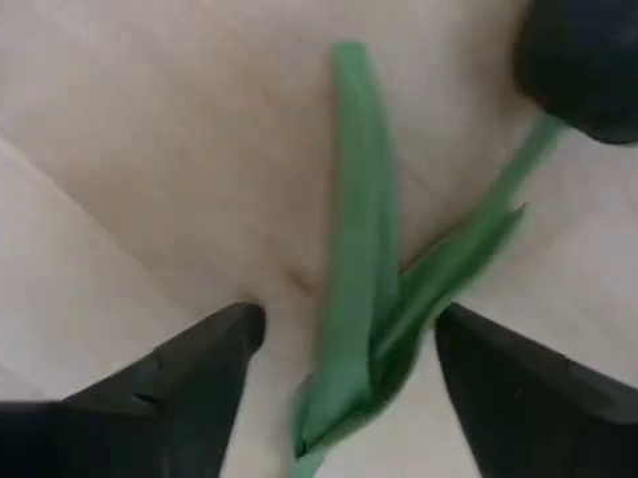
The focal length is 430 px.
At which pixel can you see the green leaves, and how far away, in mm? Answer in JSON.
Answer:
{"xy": [375, 306], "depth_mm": 94}

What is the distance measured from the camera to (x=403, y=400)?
104mm

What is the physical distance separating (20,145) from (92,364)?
5.2 centimetres

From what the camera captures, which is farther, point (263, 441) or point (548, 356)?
point (263, 441)

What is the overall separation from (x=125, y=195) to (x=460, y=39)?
0.070 meters

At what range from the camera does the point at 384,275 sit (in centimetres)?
9.2

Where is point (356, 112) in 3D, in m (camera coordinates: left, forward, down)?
(-0.007, 0.080, -0.024)

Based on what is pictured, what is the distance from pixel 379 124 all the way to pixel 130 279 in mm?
60

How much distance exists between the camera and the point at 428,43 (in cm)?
7.8

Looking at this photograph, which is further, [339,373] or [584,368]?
[339,373]

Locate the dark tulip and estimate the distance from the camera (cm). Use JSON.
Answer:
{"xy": [608, 60], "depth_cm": 7.3}

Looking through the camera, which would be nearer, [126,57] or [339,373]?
[126,57]

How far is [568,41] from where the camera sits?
0.075m

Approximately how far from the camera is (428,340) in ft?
0.331

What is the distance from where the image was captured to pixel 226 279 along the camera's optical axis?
0.298 ft

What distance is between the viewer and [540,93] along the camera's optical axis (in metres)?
0.080

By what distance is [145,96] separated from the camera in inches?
3.05

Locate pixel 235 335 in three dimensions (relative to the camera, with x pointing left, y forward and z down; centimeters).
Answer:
(1.7, 8.6, 1.9)

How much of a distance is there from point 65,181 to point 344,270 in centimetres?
6.0
